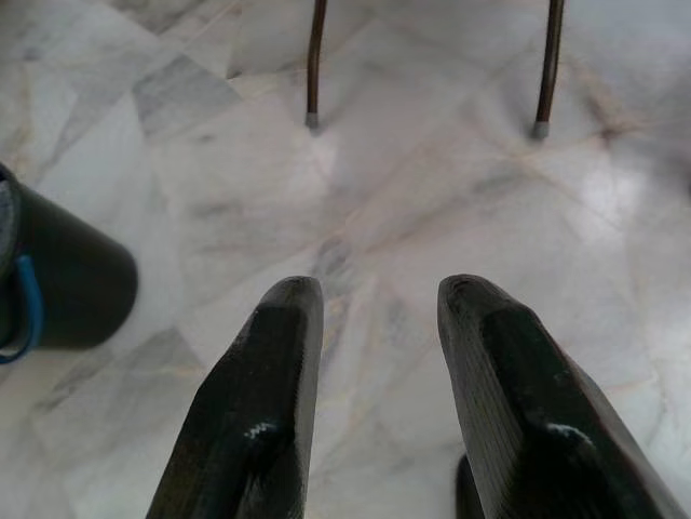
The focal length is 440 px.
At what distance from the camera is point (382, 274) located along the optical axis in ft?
2.46

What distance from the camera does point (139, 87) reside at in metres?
1.02

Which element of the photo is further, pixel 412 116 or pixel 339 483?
pixel 412 116

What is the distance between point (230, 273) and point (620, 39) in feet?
2.79

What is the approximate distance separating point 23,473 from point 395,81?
1.03m

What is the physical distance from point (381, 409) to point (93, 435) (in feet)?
1.80

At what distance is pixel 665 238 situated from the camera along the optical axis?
671 millimetres

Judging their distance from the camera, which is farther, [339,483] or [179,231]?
[179,231]

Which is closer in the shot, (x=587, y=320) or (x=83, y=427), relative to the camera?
(x=587, y=320)

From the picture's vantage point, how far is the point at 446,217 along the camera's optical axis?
0.77 metres

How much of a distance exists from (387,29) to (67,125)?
0.77 meters

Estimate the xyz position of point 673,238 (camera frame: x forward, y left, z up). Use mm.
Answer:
(668, -492, 28)

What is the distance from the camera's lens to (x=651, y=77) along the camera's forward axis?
31.19 inches

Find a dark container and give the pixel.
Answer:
[59,271]

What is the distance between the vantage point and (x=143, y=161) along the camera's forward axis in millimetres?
948

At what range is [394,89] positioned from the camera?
87.4cm

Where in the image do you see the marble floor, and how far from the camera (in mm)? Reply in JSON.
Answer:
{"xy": [433, 183], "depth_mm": 798}

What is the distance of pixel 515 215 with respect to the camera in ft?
2.42

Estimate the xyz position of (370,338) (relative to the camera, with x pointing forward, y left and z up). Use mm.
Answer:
(712, -35, -132)
